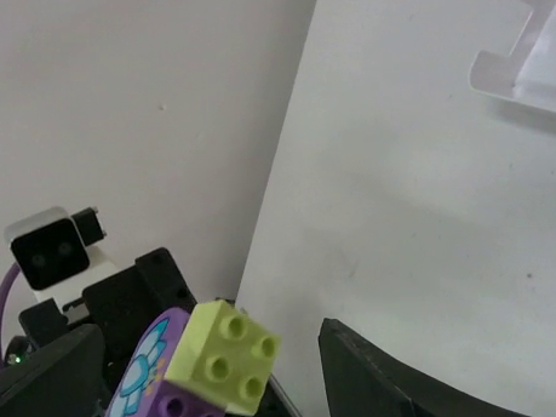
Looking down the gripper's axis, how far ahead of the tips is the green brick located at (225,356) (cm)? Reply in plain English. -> The gripper's remaining advance to be level with the green brick located at (225,356) is 0.6 centimetres.
